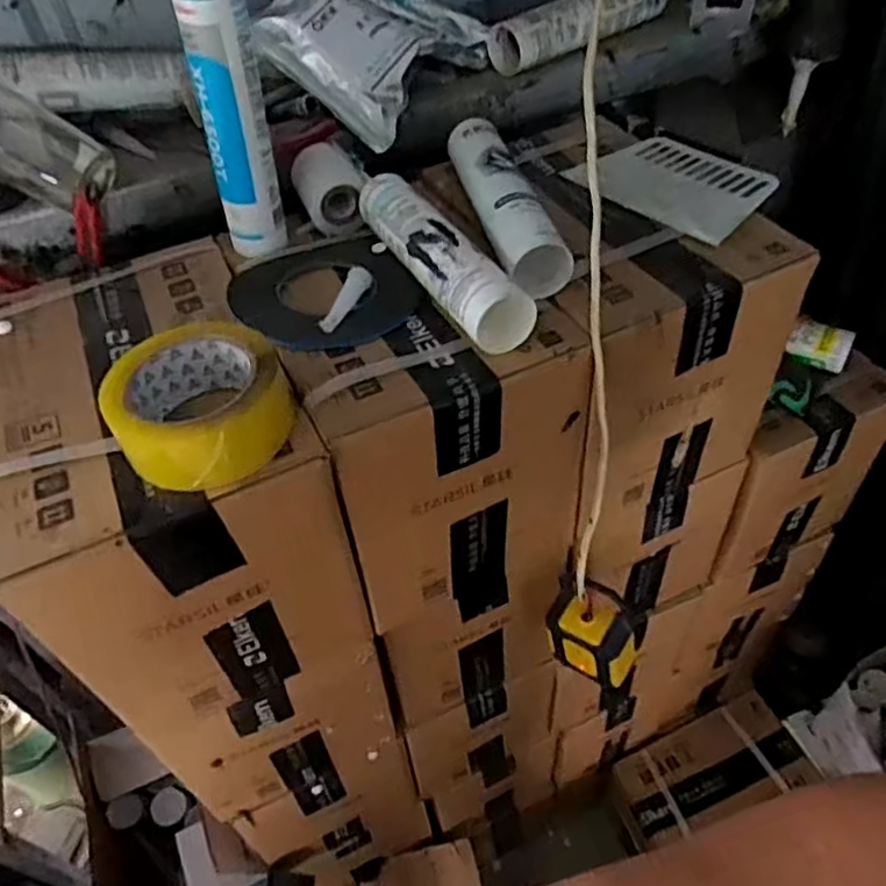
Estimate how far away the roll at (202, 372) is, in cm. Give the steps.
Endpoints: (97, 406), (296, 406)
True span ~ 12.7 cm
Apparent span = 296 - 97 = 199 px
Focal length ~ 720 px
Depth = focal length * true span / apparent span = 720 * 12.7 / 199 = 45.9 cm
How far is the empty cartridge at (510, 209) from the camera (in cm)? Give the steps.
Endpoints: (457, 125), (558, 293)
True span ~ 16.3 cm
Apparent span = sqrt((558 - 457)**2 + (293 - 125)**2) = 196 px
Depth = focal length * true span / apparent span = 720 * 16.3 / 196 = 59.9 cm
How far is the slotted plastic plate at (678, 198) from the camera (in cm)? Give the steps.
Endpoints: (598, 160), (751, 214)
True span ~ 14.6 cm
Apparent span = sqrt((751 - 598)**2 + (214 - 160)**2) = 162 px
Depth = focal length * true span / apparent span = 720 * 14.6 / 162 = 64.9 cm
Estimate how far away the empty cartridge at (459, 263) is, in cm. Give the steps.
Endpoints: (364, 183), (524, 342)
True span ~ 17.6 cm
Apparent span = sqrt((524 - 364)**2 + (342 - 183)**2) = 226 px
Depth = focal length * true span / apparent span = 720 * 17.6 / 226 = 56.1 cm
